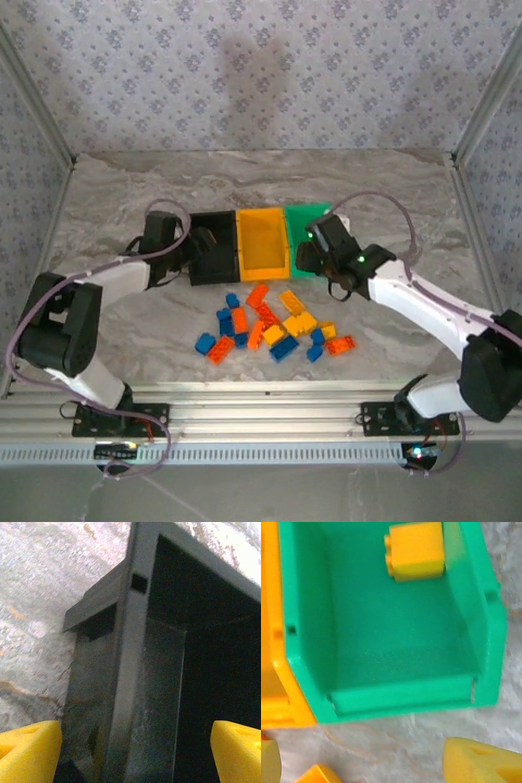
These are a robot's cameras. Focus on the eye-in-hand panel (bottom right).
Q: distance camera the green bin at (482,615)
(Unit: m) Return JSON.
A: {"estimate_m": 0.157}
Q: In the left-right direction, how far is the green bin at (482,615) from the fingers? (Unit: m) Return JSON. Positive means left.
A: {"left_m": -0.067}
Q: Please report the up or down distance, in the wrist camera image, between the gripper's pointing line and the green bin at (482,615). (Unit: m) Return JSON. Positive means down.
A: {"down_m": -0.020}
